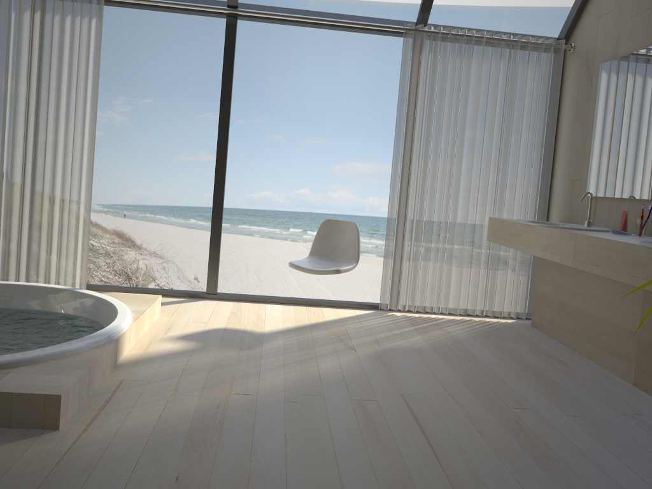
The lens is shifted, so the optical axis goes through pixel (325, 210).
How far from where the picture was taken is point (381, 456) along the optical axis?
1.94 m

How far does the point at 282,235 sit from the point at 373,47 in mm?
5297

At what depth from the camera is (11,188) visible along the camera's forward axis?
12.6ft

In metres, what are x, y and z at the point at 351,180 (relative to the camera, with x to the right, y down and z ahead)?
(0.64, -0.77, 14.38)

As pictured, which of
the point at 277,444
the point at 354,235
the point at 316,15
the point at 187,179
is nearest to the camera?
the point at 277,444

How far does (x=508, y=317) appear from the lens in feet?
13.8

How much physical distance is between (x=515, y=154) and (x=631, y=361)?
1.69 meters

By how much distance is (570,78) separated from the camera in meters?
4.12

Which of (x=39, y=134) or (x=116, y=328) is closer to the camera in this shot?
(x=116, y=328)

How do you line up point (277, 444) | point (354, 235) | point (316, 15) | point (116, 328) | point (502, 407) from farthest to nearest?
1. point (316, 15)
2. point (354, 235)
3. point (116, 328)
4. point (502, 407)
5. point (277, 444)

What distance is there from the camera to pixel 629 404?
2663 mm

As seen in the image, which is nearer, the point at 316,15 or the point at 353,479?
the point at 353,479

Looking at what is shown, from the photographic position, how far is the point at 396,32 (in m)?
4.12

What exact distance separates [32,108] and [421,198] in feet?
9.18

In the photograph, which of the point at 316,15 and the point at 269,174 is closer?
the point at 316,15

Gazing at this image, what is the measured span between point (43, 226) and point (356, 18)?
8.72ft

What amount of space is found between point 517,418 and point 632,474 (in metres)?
0.49

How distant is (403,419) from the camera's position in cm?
228

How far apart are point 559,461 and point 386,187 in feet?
40.7

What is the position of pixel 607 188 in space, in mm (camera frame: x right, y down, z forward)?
(1754, -141, 3516)

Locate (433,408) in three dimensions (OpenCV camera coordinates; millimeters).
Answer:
(460, 847, 2415)

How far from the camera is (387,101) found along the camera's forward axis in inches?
560

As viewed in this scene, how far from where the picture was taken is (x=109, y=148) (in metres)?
13.2
